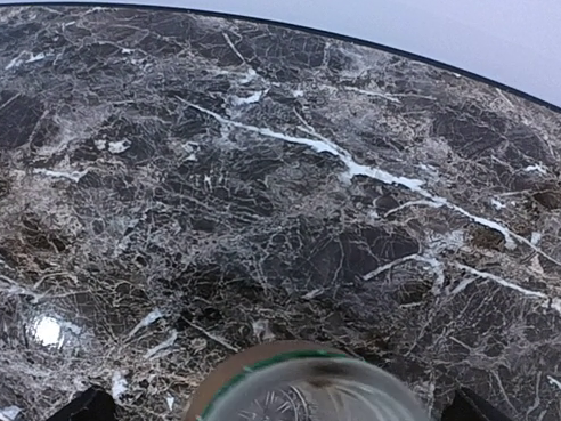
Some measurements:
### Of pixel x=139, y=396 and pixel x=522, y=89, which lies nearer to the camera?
Pixel x=139, y=396 is nearer.

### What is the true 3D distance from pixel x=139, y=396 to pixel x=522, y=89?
Best guess: 46.1 cm.

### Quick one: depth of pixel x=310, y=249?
Around 24.1 cm.

